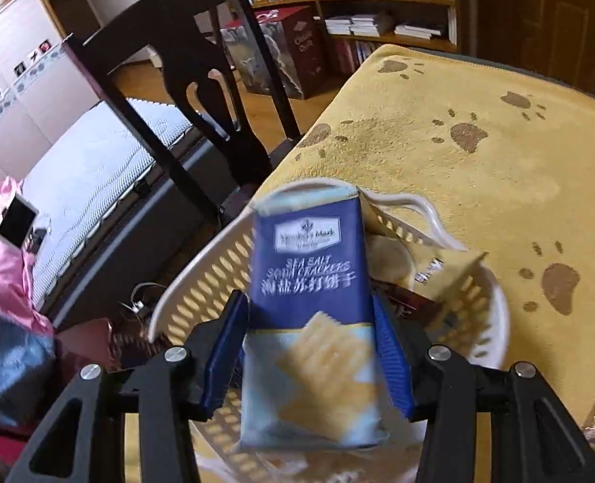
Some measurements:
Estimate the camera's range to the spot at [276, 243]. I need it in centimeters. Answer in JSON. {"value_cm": 14.5}
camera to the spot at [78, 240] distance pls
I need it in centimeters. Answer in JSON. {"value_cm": 96.1}
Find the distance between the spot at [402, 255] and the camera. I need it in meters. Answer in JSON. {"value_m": 0.144}
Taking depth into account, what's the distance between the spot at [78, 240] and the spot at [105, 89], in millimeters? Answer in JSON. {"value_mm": 799}
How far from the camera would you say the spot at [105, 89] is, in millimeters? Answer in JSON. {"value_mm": 413}
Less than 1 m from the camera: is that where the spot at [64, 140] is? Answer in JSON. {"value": false}
